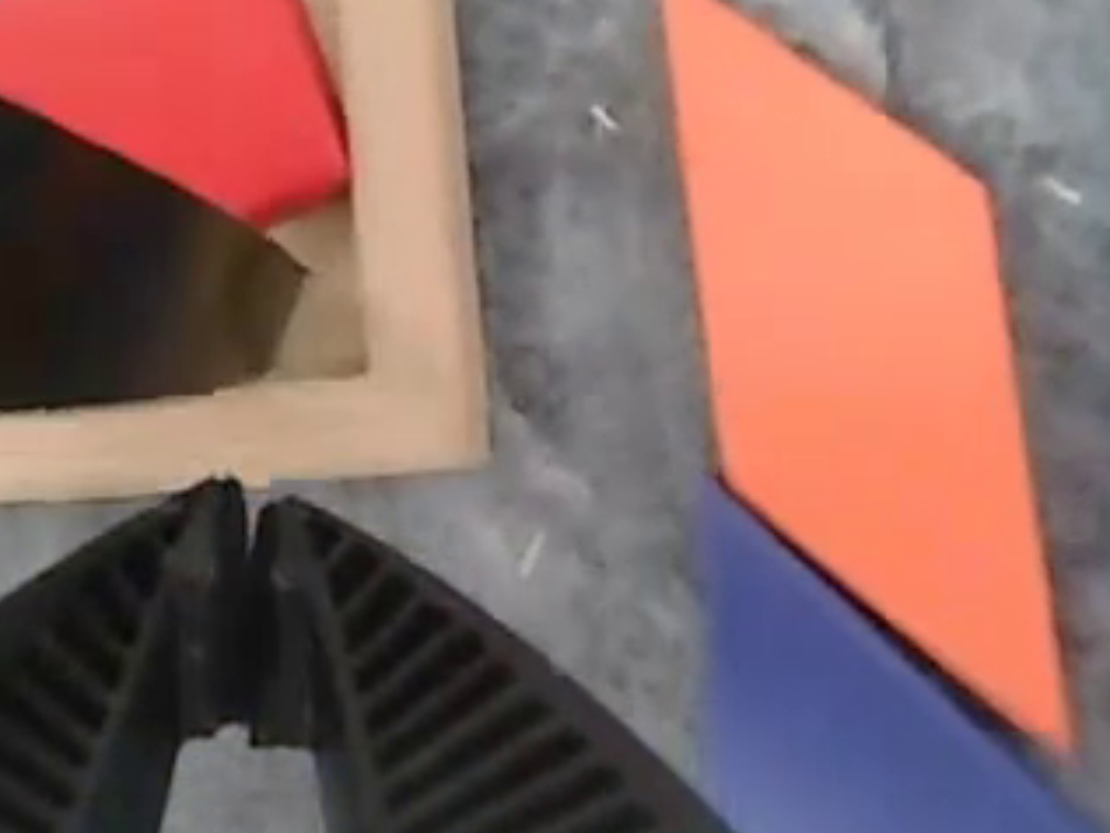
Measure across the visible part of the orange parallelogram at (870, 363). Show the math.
True size: about 2.6 cm
Edges: (710, 389), (1011, 341)
Size in the image = sqrt((1011 - 710)^2 + (389 - 341)^2) = 305 px
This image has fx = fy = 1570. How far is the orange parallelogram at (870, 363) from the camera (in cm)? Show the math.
Distance from the camera = focal length * true size / size in the image = 1570 * 2.6 / 305 = 13.4 cm
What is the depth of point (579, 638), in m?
0.15
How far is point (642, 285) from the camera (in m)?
0.15
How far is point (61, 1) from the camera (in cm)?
16.6
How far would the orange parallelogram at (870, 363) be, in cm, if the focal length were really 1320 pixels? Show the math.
Distance from the camera = focal length * true size / size in the image = 1320 * 2.6 / 305 = 11.3 cm
